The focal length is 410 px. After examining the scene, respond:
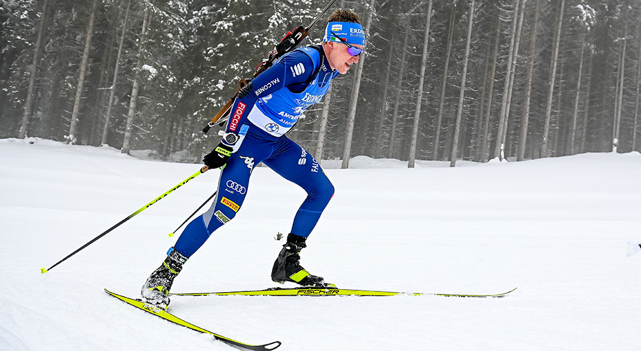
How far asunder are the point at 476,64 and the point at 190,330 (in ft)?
101

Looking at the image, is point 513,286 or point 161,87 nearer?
point 513,286

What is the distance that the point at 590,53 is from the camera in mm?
33406

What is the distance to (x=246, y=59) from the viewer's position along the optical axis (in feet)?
58.9

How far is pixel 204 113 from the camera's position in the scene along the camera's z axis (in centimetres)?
1928

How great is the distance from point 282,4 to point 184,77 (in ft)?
24.9

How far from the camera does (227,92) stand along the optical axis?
18625 mm

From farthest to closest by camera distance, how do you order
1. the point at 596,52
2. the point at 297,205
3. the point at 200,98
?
1. the point at 596,52
2. the point at 200,98
3. the point at 297,205

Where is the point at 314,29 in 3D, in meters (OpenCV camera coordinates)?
(-0.25, -6.46, 18.25)

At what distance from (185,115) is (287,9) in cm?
890

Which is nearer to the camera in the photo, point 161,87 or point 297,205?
point 297,205

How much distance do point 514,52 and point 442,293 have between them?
22.1 metres

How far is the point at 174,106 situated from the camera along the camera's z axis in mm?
22688

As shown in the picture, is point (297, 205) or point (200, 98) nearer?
point (297, 205)

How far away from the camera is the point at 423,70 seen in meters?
21.4

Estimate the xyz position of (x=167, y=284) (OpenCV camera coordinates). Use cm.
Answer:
(-102, 73, 275)

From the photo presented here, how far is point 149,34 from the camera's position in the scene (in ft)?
67.4

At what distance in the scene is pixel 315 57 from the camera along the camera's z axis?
3115 millimetres

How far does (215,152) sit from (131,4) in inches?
969

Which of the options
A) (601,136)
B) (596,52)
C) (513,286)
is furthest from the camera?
(601,136)

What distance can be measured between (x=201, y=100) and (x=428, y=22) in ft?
39.3

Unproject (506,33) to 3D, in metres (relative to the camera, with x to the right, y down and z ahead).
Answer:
(10.71, -8.19, 23.83)

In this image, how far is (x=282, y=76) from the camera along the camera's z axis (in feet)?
9.86
